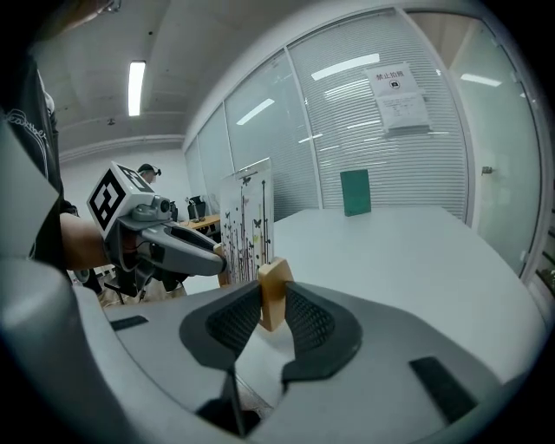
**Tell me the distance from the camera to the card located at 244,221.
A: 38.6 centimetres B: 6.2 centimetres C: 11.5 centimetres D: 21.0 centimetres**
C: 11.5 centimetres

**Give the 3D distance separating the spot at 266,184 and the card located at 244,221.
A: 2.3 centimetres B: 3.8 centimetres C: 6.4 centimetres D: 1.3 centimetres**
B: 3.8 centimetres

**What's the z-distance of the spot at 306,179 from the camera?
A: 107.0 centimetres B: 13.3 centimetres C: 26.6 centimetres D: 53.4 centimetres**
A: 107.0 centimetres

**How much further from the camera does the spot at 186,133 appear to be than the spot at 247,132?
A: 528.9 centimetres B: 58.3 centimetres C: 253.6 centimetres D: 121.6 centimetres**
D: 121.6 centimetres

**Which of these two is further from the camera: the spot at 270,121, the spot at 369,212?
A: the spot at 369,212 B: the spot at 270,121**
B: the spot at 270,121

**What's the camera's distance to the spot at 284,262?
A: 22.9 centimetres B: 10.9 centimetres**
B: 10.9 centimetres

